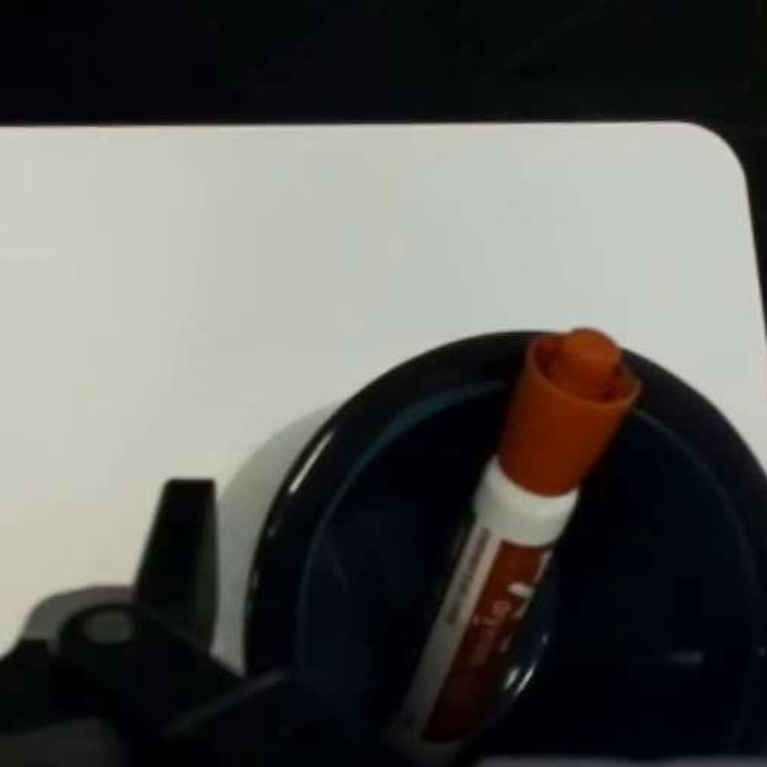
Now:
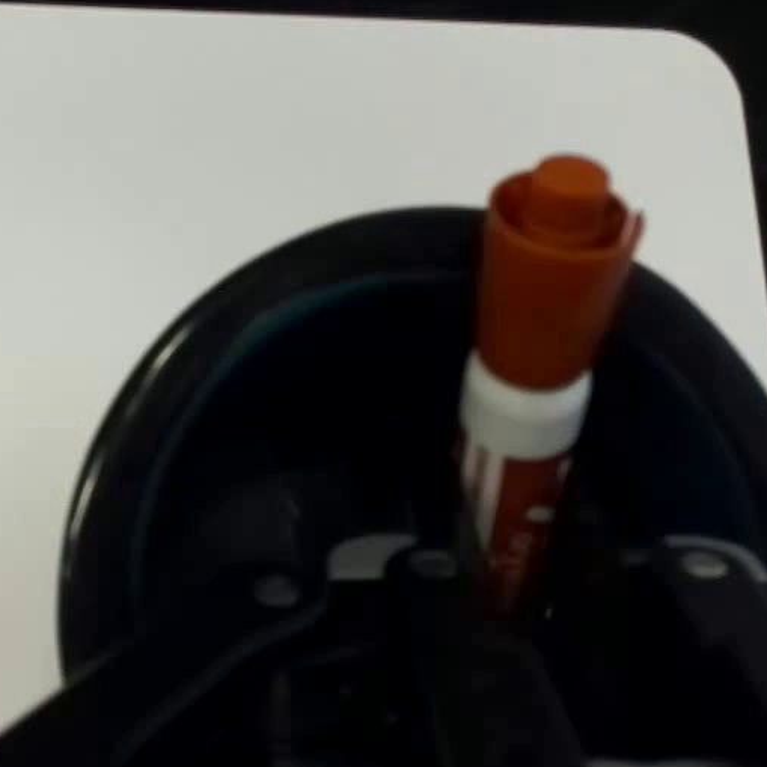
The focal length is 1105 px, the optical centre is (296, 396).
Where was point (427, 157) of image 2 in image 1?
[475, 244]
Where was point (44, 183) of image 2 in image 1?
[160, 281]
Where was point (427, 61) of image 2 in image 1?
[473, 159]
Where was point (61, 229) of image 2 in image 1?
[176, 321]
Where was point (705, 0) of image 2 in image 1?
out of view
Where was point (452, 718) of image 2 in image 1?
on the gripper
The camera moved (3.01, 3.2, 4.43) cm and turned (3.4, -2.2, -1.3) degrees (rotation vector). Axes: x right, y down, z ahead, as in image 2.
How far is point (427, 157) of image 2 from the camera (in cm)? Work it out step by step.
Same point in image 1: (475, 244)
Lens distortion: small
With the camera's turn undone = (475, 244) rotated by (-3.4, 2.2, 1.3) degrees = (520, 314)
Parallax in y = 314 − 157 = 157 px
Pixels from centre = 314 − 396 = -82 px
Depth = (focal length × move down − pixels from centre × move ahead) ÷ parallax = (1105 × 3.2 − (-82) × 4.43) ÷ 157 = (3536 − (-363.26)) ÷ 157 = 3899.26 ÷ 157 = 24.8 cm
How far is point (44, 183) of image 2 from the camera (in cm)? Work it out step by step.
Same point in image 1: (160, 281)
Lens distortion: small
With the camera's turn undone = (160, 281) rotated by (-3.4, 2.2, 1.3) degrees = (205, 345)
Parallax in y = 345 − 183 = 162 px
Pixels from centre = 345 − 396 = -51 px
Depth = (focal length × move down − pixels from centre × move ahead) ÷ parallax = (1105 × 3.2 − (-51) × 4.43) ÷ 162 = (3536 − (-225.93)) ÷ 162 = 3761.93 ÷ 162 = 23.2 cm
